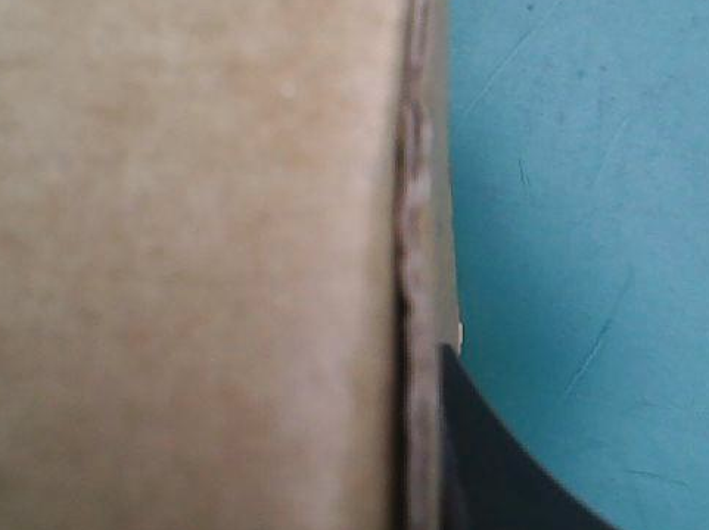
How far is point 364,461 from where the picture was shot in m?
0.07

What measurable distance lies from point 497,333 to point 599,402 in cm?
3.8

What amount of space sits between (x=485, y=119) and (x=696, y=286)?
0.278ft

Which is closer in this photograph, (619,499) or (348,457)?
(348,457)

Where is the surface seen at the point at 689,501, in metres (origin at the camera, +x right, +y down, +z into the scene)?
(0.104, 0.073, 0.230)

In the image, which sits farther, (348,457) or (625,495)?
(625,495)

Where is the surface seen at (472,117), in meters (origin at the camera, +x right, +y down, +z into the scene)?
(0.039, -0.049, 0.239)

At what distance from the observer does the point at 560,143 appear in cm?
23.3

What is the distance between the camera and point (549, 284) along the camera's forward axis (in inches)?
9.30

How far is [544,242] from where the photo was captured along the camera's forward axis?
23.6 cm

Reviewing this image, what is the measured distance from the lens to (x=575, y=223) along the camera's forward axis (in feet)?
0.77

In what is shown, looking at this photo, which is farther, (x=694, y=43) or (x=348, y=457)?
(x=694, y=43)

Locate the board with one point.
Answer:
(154, 243)

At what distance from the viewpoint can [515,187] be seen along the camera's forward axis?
0.24m

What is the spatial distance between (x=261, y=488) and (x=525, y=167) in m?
0.18

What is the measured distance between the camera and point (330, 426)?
0.240ft

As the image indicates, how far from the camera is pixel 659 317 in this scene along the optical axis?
230 millimetres
